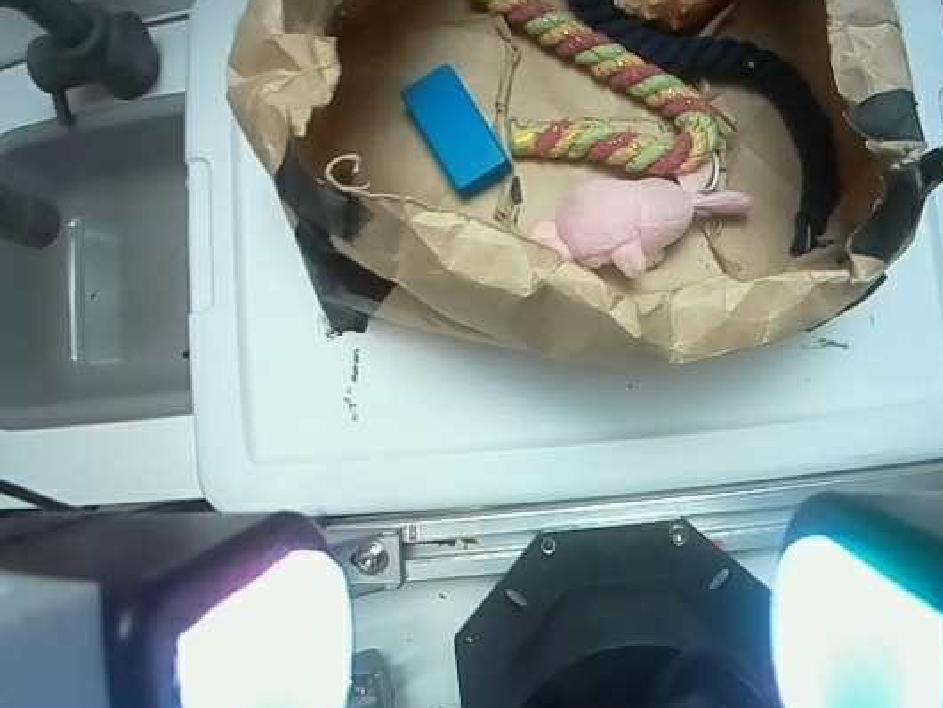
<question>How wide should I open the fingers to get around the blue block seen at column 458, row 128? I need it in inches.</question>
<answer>1.2 inches or so.</answer>
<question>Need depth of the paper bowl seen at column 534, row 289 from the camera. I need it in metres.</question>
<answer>0.192 metres from the camera.</answer>
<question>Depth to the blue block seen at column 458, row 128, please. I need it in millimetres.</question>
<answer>The blue block seen at column 458, row 128 sits about 288 millimetres away.</answer>
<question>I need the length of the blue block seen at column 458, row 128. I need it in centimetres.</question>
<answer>Roughly 6.7 centimetres.</answer>
